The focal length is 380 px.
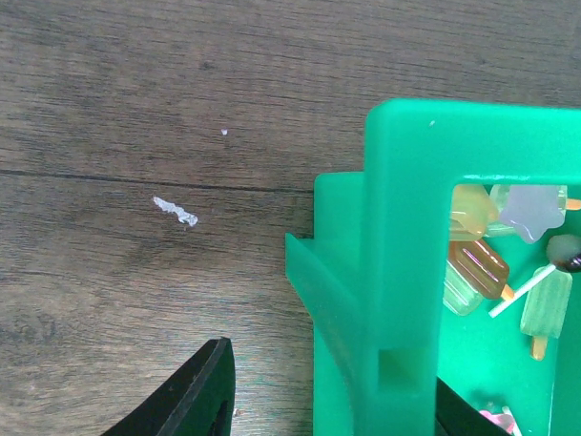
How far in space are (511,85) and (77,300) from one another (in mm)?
164

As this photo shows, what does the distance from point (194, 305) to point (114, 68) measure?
0.250 ft

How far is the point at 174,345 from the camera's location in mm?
123

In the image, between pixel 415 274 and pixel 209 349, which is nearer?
pixel 415 274

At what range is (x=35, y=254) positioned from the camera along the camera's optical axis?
0.113 metres

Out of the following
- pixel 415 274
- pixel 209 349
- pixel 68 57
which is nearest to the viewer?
pixel 415 274

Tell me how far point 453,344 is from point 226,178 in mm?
103

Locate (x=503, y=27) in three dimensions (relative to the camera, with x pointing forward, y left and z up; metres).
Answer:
(0.129, -0.075, 0.067)

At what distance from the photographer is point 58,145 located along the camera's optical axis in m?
0.110

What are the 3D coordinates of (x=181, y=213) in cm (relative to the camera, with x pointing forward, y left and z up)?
(11.8, 3.4, 0.1)

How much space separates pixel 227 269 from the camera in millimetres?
123

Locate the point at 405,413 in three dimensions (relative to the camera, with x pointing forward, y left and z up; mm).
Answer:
(52, -17, -28)

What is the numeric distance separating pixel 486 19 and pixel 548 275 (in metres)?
0.094

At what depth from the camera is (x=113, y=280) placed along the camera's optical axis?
0.385ft

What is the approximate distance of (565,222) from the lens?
0.136m

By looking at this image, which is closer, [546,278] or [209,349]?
[209,349]

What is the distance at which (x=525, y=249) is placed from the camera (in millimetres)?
137

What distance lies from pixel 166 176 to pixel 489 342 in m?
0.131

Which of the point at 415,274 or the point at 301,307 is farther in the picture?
the point at 301,307

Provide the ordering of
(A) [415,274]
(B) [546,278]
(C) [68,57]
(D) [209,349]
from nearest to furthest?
(A) [415,274] → (D) [209,349] → (C) [68,57] → (B) [546,278]

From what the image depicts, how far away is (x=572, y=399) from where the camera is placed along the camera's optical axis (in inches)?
5.43

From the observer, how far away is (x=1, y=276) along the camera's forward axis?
0.112 m

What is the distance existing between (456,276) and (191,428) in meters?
0.101
